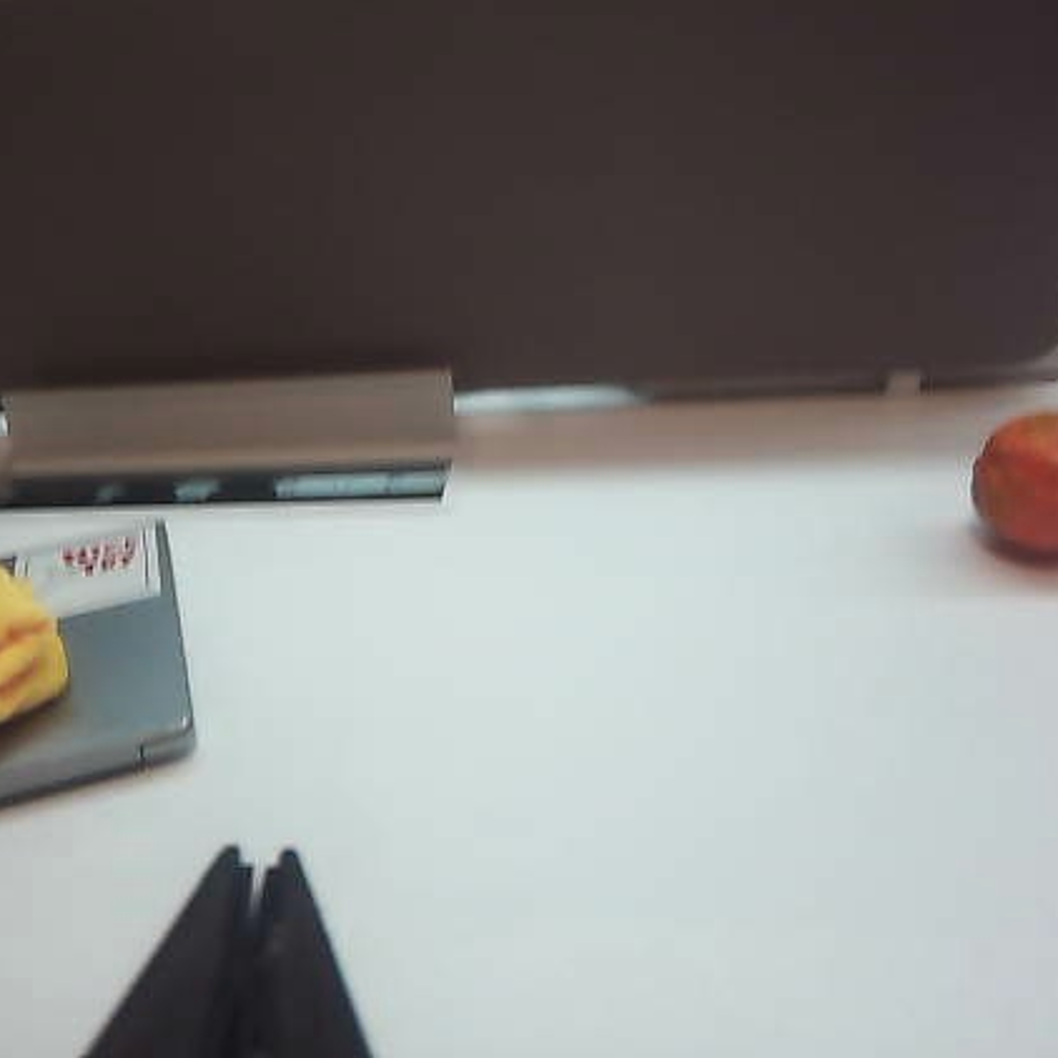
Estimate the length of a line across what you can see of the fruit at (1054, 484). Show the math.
Actual size ≈ 7.6 cm
Edge pixels: (1054, 412), (1054, 555)
Size in the image = 555 − 412 = 143 px
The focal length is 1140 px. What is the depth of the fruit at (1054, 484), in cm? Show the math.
Depth = focal length × actual size / size in the image = 1140 × 7.6 / 143 = 60.6 cm
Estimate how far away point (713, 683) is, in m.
0.57
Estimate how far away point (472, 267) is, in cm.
82.3
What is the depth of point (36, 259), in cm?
89.2
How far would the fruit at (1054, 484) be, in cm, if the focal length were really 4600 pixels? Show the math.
Depth = focal length × actual size / size in the image = 4600 × 7.6 / 143 = 244.5 cm
